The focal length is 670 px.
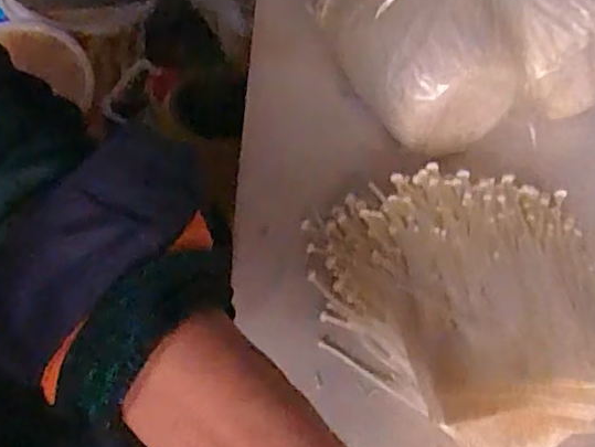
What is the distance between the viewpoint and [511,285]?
357 mm

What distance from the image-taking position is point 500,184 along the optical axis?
41.6cm

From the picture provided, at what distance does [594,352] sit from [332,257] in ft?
0.495

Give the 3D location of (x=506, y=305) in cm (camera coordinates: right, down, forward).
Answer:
(10.5, 4.3, 34.8)

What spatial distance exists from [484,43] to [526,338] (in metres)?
0.184

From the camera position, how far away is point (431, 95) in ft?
1.359

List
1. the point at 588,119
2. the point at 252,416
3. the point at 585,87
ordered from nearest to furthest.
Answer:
the point at 252,416 → the point at 585,87 → the point at 588,119

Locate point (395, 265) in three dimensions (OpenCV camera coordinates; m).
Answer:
(0.054, 0.025, 0.378)

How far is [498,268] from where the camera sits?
36.1 centimetres

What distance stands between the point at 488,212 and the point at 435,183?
0.037 m

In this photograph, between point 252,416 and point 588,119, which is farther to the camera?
point 588,119

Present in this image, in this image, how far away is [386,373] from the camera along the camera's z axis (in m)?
0.379

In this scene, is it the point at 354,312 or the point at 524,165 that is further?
the point at 524,165

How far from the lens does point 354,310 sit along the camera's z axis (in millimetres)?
392

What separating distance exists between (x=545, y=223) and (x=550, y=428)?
0.127 meters

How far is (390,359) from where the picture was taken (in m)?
0.378

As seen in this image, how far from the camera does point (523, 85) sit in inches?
17.60

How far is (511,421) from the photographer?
0.328 metres

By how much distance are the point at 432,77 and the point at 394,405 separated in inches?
7.57

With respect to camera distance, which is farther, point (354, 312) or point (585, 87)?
point (585, 87)

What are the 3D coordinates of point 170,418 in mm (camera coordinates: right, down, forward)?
(-48, 74, 241)

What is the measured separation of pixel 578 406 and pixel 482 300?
6.6 cm

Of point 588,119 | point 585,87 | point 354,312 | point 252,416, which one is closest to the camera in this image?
point 252,416
